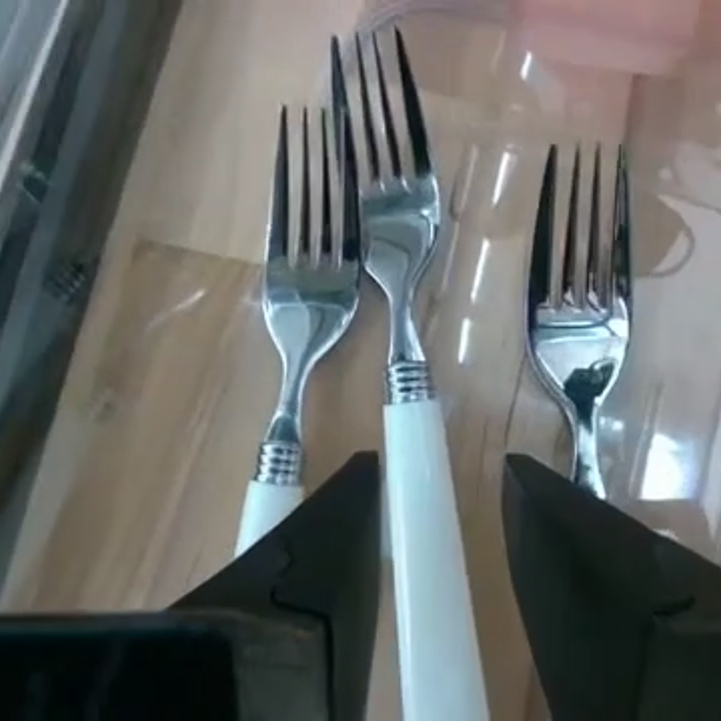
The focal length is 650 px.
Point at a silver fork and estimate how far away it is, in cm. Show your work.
Location: (575, 317)
Endpoints: (528, 315), (629, 323)
Apparent size = √((629 − 528)² + (323 − 315)²) = 101 px
Real size ≈ 2.4 cm
Depth = focal length × real size ÷ apparent size = 650 × 2.4 ÷ 101 = 15.4 cm
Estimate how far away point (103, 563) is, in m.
0.160
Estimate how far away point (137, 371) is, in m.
0.167
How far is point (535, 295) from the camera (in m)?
0.157
